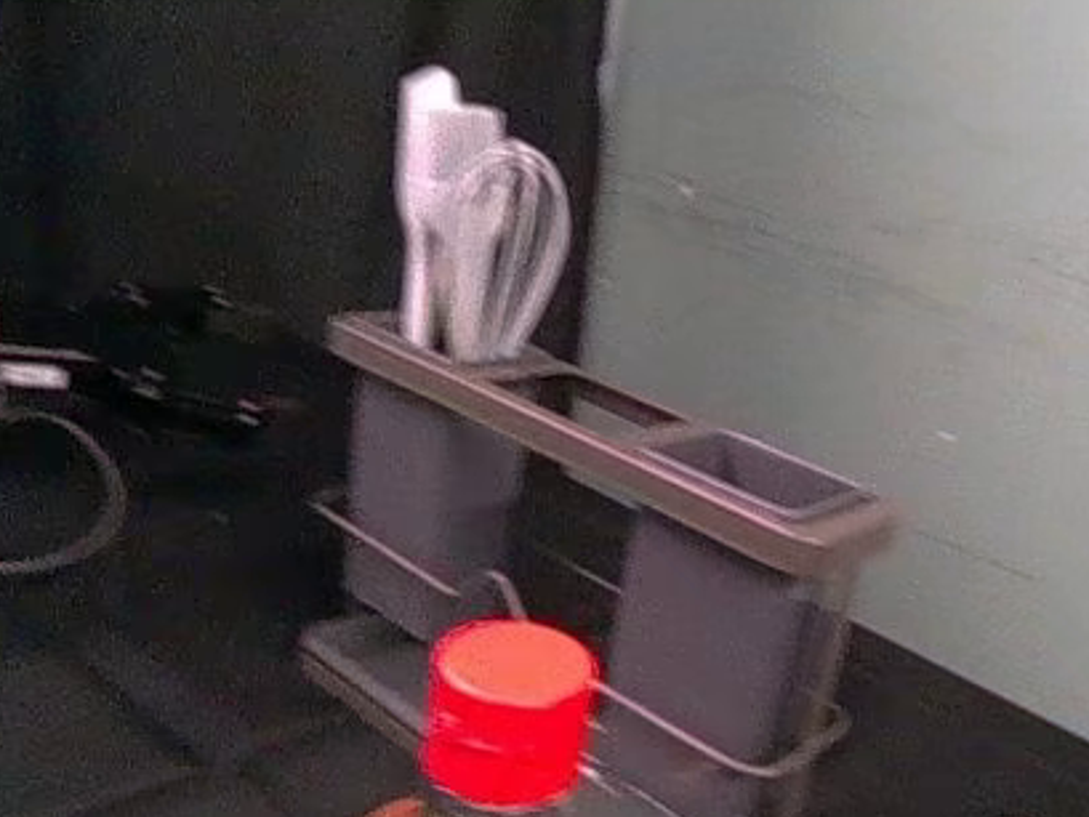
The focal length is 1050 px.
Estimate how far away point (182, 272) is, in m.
0.901
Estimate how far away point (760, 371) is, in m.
0.986
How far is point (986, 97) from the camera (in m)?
0.812
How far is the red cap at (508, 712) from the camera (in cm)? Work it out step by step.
True size: about 3.5 cm
Edges: (497, 807), (519, 620)
Size in pixels = sqrt((519 - 497)^2 + (807 - 620)^2) = 188 px
Distance from the camera = focal length * true size / size in pixels = 1050 * 3.5 / 188 = 19.5 cm
